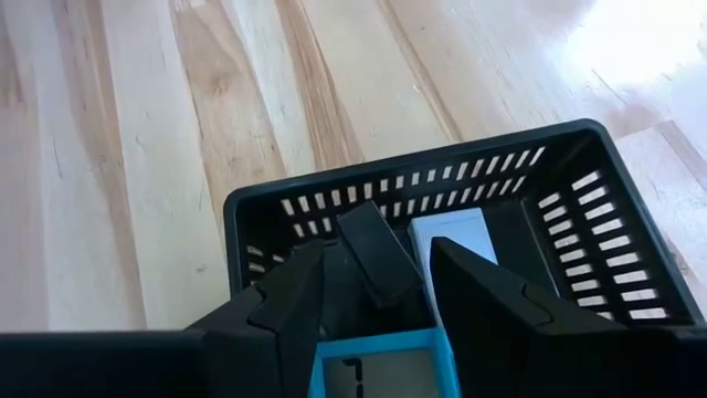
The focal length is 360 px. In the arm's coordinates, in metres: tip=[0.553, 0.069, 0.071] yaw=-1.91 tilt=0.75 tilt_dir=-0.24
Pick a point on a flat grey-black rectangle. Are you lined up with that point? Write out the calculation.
Flat grey-black rectangle: pixel (377, 257)
Spot straight below the gripper: (387, 268)
Error right in the picture ≈ -0.004 m
Error up in the picture ≈ 0.004 m
Picture right, in the arm's axes = (cos(yaw), sin(yaw)) = (cos(-1.91), sin(-1.91)) = (-0.333, -0.943)
Picture up, in the arm's axes = (-sin(yaw), cos(yaw)) = (0.943, -0.333)
Move = error right · picture right + error up · picture up = -0.004 · (-0.333, -0.943) + 0.004 · (0.943, -0.333) = (0.005, 0.002) m
Target = tip + move = (0.553, 0.069) + (0.005, 0.002) = (0.558, 0.071) m
Length of the move = √(0.005² + 0.002²) = 0.005 m
Lined up (within 0.02 m)? 0.005 < 0.02, so yes
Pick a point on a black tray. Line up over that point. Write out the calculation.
Black tray: pixel (574, 210)
Spot straight below the gripper: (387, 268)
Error right in the picture ≈ 0.084 m
Error up in the picture ≈ 0.032 m
Picture right, in the arm's axes = (cos(yaw), sin(yaw)) = (cos(-1.91), sin(-1.91)) = (-0.333, -0.943)
Picture up, in the arm's axes = (-sin(yaw), cos(yaw)) = (0.943, -0.333)
Move = error right · picture right + error up · picture up = 0.084 · (-0.333, -0.943) + 0.032 · (0.943, -0.333) = (0.002, -0.090) m
Target = tip + move = (0.553, 0.069) + (0.002, -0.090) = (0.555, -0.021) m
Length of the move = √(0.002² + (-0.090)²) = 0.090 m
Lined up already (within 0.02 m)? 0.090 ≥ 0.02, so no
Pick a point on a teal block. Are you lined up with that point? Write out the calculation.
Teal block: pixel (380, 363)
Spot straight below the gripper: (387, 268)
Error right in the picture ≈ -0.004 m
Error up in the picture ≈ -0.030 m
Picture right, in the arm's axes = (cos(yaw), sin(yaw)) = (cos(-1.91), sin(-1.91)) = (-0.333, -0.943)
Picture up, in the arm's axes = (-sin(yaw), cos(yaw)) = (0.943, -0.333)
Move = error right · picture right + error up · picture up = -0.004 · (-0.333, -0.943) + (-0.030) · (0.943, -0.333) = (-0.027, 0.014) m
Target = tip + move = (0.553, 0.069) + (-0.027, 0.014) = (0.526, 0.083) m
Length of the move = √((-0.027)² + 0.014²) = 0.030 m
Lined up (within 0.02 m)? 0.030 ≥ 0.02, so no
